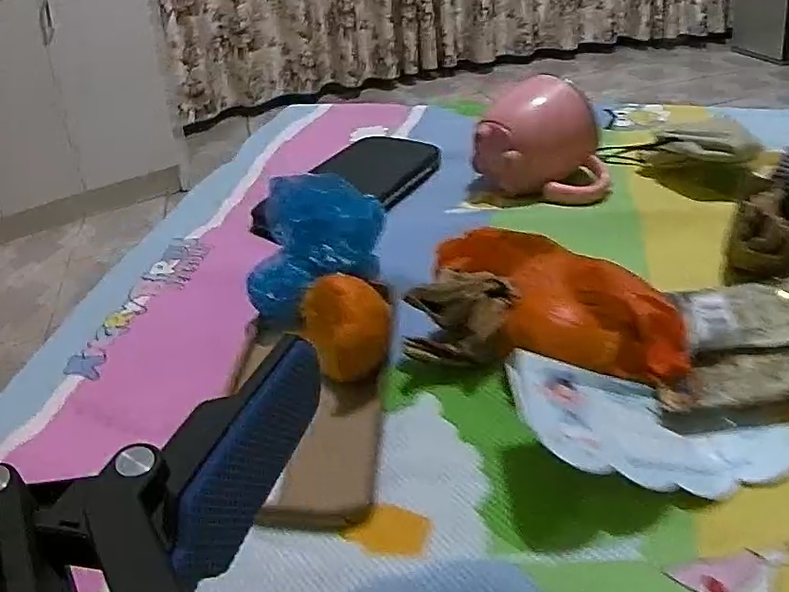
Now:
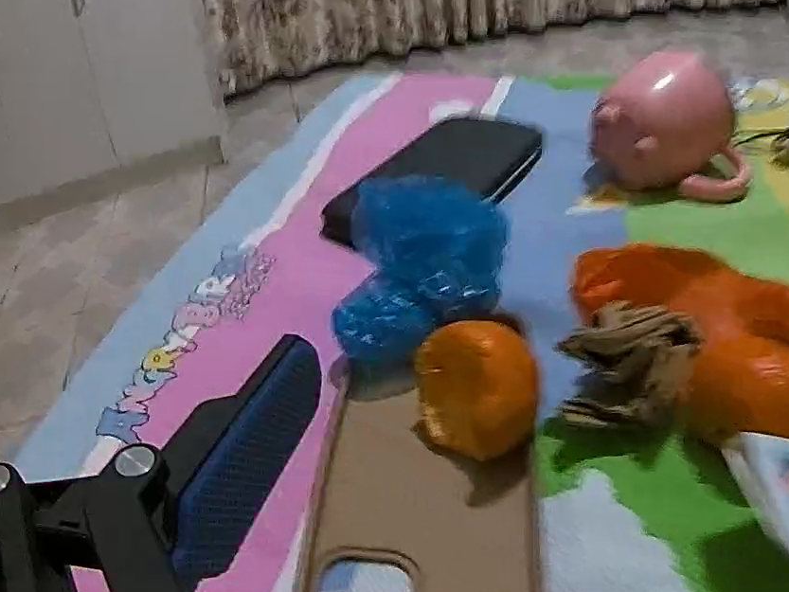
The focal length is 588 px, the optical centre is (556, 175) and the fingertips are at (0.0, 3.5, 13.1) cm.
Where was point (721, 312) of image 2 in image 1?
[552, 283]
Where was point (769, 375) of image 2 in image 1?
[559, 319]
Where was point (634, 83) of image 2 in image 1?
[508, 104]
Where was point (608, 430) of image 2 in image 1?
[444, 365]
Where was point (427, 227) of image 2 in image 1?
[317, 213]
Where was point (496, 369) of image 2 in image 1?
[350, 307]
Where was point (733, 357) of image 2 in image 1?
[538, 308]
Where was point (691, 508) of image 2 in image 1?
[499, 424]
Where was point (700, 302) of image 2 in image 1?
[535, 276]
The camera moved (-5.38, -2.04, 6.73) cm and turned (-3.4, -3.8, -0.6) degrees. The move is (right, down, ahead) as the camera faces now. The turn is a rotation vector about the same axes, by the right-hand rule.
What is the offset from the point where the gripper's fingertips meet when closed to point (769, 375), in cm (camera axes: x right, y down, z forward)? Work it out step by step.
Same point in image 1: (559, 319)
Lens distortion: too large to triangulate
Depth by eye ~ 17.5 cm
Right of the camera ~ 7.0 cm
Down from the camera ~ 6.5 cm
Offset = (right, down, depth) - fingertips = (7.0, 6.5, 17.5) - (0.0, 3.5, 13.1) = (7.0, 3.0, 4.4) cm
Between the fingers? no
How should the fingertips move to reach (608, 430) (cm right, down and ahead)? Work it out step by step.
Same point in image 1: (444, 365)
Lens distortion: too large to triangulate
Depth by eye ~ 20.1 cm
Right of the camera ~ 1.9 cm
Down from the camera ~ 9.4 cm
Offset = (right, down, depth) - fingertips = (1.9, 9.4, 20.1) - (0.0, 3.5, 13.1) = (1.9, 5.9, 7.0) cm
Between the fingers? no
